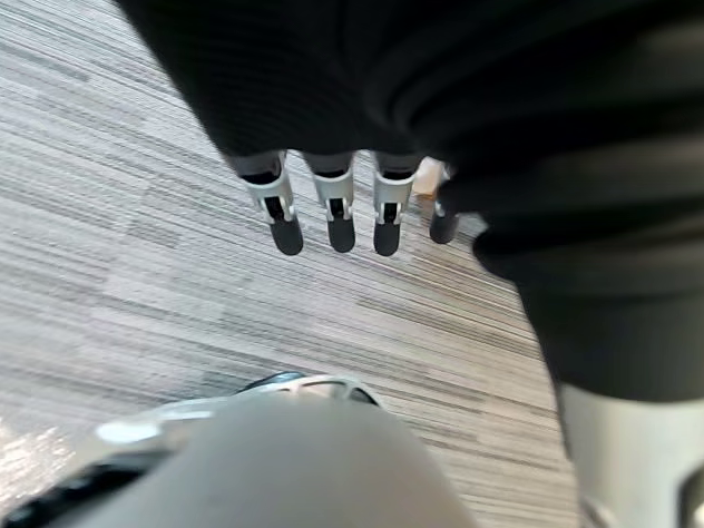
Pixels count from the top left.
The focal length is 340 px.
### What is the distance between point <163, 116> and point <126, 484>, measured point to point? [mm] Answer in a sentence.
The Euclidean distance from point <163, 116> to point <126, 484> measures 456 mm.

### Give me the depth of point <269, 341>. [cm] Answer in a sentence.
From the lens, point <269, 341> is about 50.1 cm away.

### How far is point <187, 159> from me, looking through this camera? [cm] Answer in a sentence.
Point <187, 159> lies at roughly 48.8 cm from the camera.

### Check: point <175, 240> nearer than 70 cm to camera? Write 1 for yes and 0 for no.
1

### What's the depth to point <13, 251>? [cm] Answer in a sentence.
The distance between the lens and point <13, 251> is 44.3 cm.

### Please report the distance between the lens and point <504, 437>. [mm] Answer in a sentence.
In this image, the depth of point <504, 437> is roughly 626 mm.

